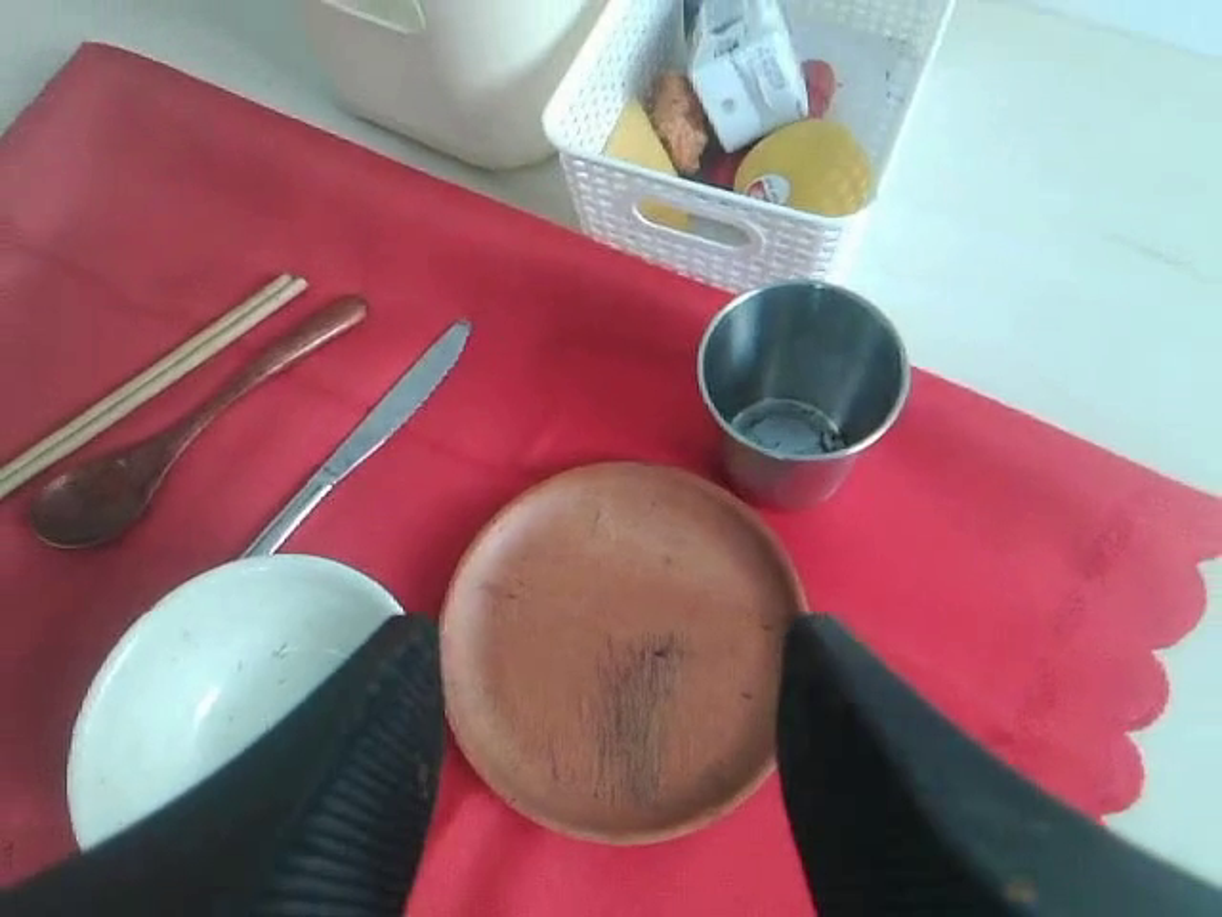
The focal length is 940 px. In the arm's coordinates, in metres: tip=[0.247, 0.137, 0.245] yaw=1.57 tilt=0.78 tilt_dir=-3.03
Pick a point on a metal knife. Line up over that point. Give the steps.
Metal knife: at (409, 392)
Spot straight below the gripper: (674, 790)
Error right in the picture ≈ -0.124 m
Error up in the picture ≈ 0.178 m
Picture right, in the arm's axes = (cos(yaw), sin(yaw)) = (cos(1.57), sin(1.57)) = (0.001, 1.000)
Picture up, in the arm's axes = (-sin(yaw), cos(yaw)) = (-1.000, 0.001)
Move = error right · picture right + error up · picture up = -0.124 · (0.001, 1.000) + 0.178 · (-1.000, 0.001) = (-0.178, -0.124) m
New position = tip + move = (0.247, 0.137) + (-0.178, -0.124) = (0.069, 0.013) m
Distance to move = √((-0.178)² + (-0.124)²) = 0.217 m
Already lined up (within 0.02 m)? 0.217 ≥ 0.02, so no
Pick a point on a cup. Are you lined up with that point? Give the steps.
Cup: at (804, 371)
Spot straight below the gripper: (674, 790)
Error right in the picture ≈ 0.061 m
Error up in the picture ≈ 0.170 m
Picture right, in the arm's axes = (cos(yaw), sin(yaw)) = (cos(1.57), sin(1.57)) = (0.001, 1.000)
Picture up, in the arm's axes = (-sin(yaw), cos(yaw)) = (-1.000, 0.001)
Move = error right · picture right + error up · picture up = 0.061 · (0.001, 1.000) + 0.170 · (-1.000, 0.001) = (-0.170, 0.061) m
New position = tip + move = (0.247, 0.137) + (-0.170, 0.061) = (0.077, 0.198) m
Distance to move = √((-0.170)² + 0.061²) = 0.181 m
Lined up (within 0.02 m)? 0.181 ≥ 0.02, so no
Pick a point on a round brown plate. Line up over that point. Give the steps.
Round brown plate: at (617, 616)
Spot straight below the gripper: (674, 790)
Error right in the picture ≈ -0.022 m
Error up in the picture ≈ 0.067 m
Picture right, in the arm's axes = (cos(yaw), sin(yaw)) = (cos(1.57), sin(1.57)) = (0.001, 1.000)
Picture up, in the arm's axes = (-sin(yaw), cos(yaw)) = (-1.000, 0.001)
Move = error right · picture right + error up · picture up = -0.022 · (0.001, 1.000) + 0.067 · (-1.000, 0.001) = (-0.067, -0.022) m
New position = tip + move = (0.247, 0.137) + (-0.067, -0.022) = (0.180, 0.115) m
Distance to move = √((-0.067)² + (-0.022)²) = 0.071 m
Already lined up (within 0.02 m)? 0.071 ≥ 0.02, so no
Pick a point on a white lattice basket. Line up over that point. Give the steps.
White lattice basket: at (745, 243)
Spot straight below the gripper: (674, 790)
Error right in the picture ≈ 0.037 m
Error up in the picture ≈ 0.226 m
Picture right, in the arm's axes = (cos(yaw), sin(yaw)) = (cos(1.57), sin(1.57)) = (0.001, 1.000)
Picture up, in the arm's axes = (-sin(yaw), cos(yaw)) = (-1.000, 0.001)
Move = error right · picture right + error up · picture up = 0.037 · (0.001, 1.000) + 0.226 · (-1.000, 0.001) = (-0.226, 0.037) m
New position = tip + move = (0.247, 0.137) + (-0.226, 0.037) = (0.021, 0.174) m
Distance to move = √((-0.226)² + 0.037²) = 0.229 m
Already lined up (within 0.02 m)? 0.229 ≥ 0.02, so no
